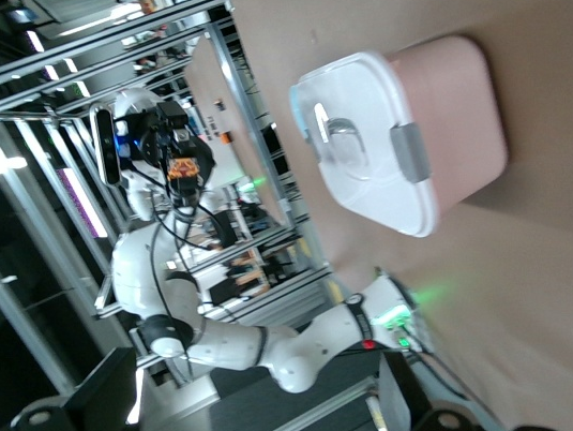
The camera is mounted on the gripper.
> So which is further, the point at (424,27) or the point at (380,228)?
Farther: the point at (380,228)
> What's the depth to the point at (103,161)? (in inches)
26.9 inches.
> the camera and the point at (304,95) less than 20 inches apart?
No
> the depth at the point at (126,109)? (in inches)
Somewhere near 27.3 inches.
